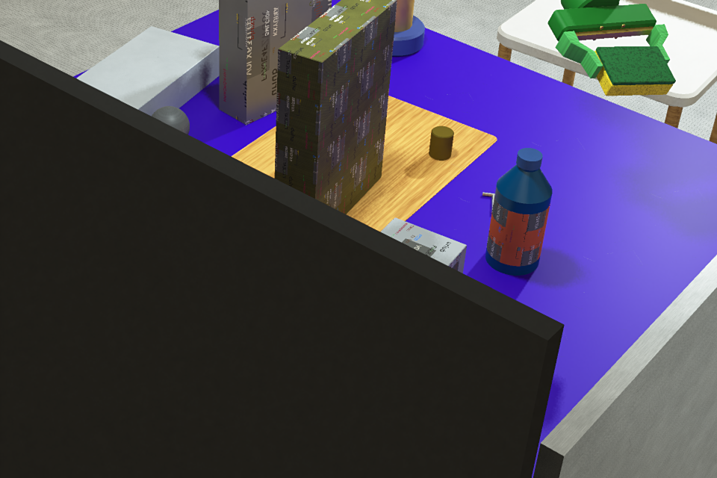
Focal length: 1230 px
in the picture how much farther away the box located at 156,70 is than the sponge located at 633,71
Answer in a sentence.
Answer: It's 0.28 m deeper.
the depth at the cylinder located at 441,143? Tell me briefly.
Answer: 1.71 m from the camera.
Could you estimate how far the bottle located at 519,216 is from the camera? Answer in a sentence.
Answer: I'd say 1.48 m.
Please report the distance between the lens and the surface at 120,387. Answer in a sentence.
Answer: That's 1.10 m.
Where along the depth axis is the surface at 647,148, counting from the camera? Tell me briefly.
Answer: Looks like 1.80 m.
